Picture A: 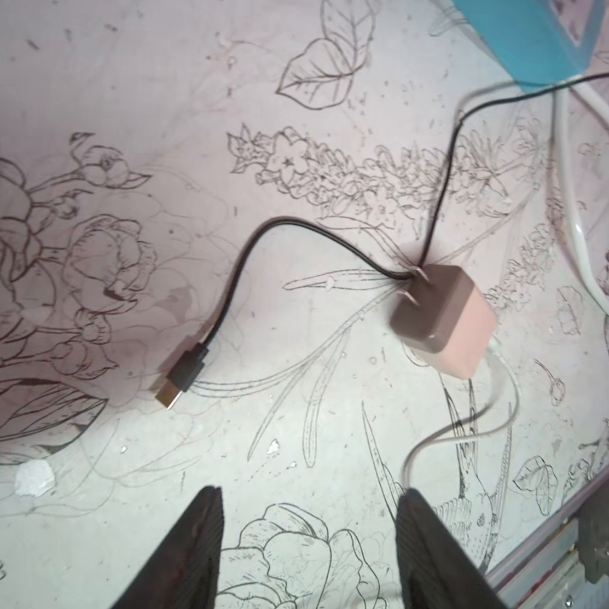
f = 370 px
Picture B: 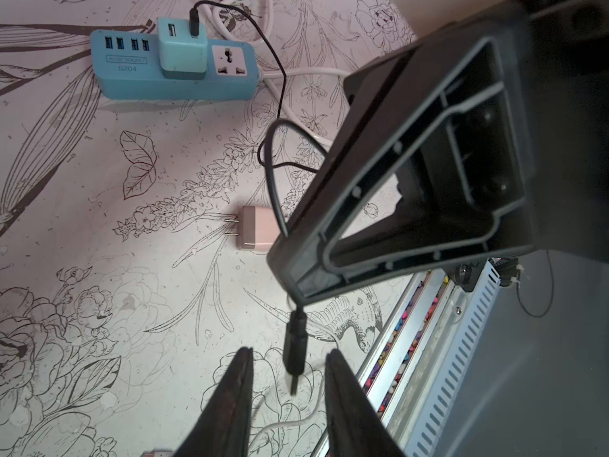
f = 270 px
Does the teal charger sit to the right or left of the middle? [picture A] right
